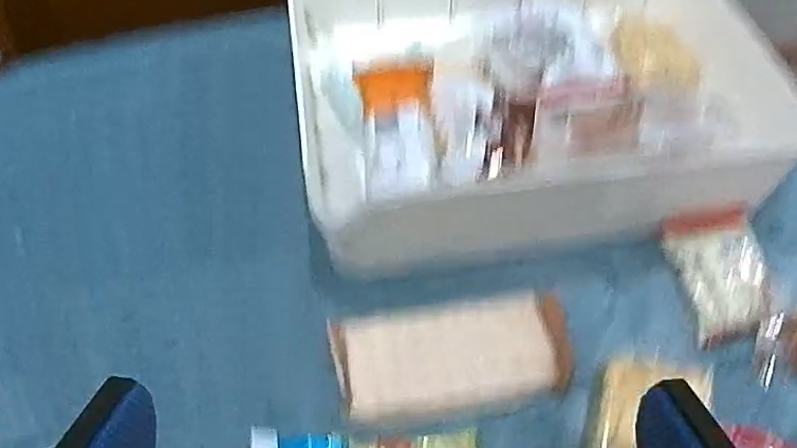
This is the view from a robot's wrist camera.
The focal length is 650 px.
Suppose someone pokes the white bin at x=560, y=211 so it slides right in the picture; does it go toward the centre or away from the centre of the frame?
away from the centre

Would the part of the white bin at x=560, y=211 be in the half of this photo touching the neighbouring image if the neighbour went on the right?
yes

